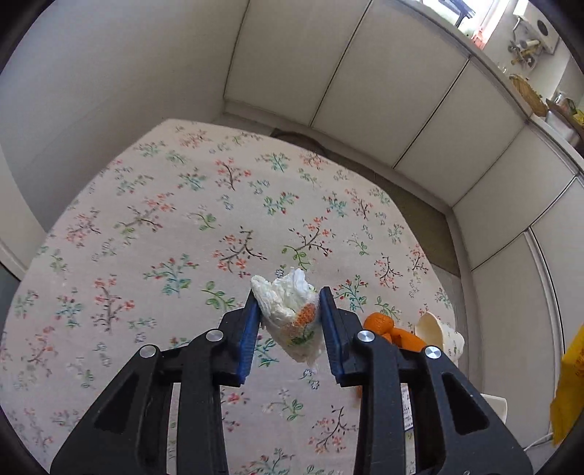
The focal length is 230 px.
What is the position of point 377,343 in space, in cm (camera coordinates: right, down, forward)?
(3.2, 3.8, 7.2)

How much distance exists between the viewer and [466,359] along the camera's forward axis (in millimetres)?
553

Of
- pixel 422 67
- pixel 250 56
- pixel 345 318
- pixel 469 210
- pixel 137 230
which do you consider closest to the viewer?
pixel 345 318

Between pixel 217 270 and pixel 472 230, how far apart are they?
1.02 meters

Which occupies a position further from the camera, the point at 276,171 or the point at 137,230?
the point at 276,171

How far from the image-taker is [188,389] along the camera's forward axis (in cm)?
5.1

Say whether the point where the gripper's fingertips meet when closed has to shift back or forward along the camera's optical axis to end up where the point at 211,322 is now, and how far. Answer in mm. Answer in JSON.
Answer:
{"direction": "forward", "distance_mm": 60}

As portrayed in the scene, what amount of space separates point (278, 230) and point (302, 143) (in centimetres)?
73.0

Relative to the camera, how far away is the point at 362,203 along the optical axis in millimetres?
346

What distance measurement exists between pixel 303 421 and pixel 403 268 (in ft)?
0.83

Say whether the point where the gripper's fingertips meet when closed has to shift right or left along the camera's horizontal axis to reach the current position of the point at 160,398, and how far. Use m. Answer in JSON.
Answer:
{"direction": "left", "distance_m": 0.045}

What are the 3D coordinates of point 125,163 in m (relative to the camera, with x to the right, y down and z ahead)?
(-0.243, -0.109, 0.249)

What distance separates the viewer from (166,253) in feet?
0.68

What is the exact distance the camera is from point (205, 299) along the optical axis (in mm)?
200

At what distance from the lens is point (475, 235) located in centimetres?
73.3

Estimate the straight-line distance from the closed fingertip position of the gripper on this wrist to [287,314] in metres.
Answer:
0.03

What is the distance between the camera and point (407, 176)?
89.2 centimetres

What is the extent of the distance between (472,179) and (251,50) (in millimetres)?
1093

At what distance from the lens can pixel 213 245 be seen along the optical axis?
9.11 inches

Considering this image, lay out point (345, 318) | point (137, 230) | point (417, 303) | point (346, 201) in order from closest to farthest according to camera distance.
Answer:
point (345, 318)
point (137, 230)
point (417, 303)
point (346, 201)

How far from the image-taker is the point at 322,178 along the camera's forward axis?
1.125 ft

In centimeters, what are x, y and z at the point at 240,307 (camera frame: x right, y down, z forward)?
(-5.0, 6.6, 20.9)

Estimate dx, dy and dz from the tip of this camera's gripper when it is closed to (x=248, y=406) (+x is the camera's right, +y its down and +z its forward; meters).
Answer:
(-0.038, 0.113, 0.026)

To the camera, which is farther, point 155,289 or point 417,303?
point 417,303

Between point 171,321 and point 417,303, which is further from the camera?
point 417,303

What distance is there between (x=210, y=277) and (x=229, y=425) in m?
0.14

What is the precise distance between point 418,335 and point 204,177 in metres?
0.35
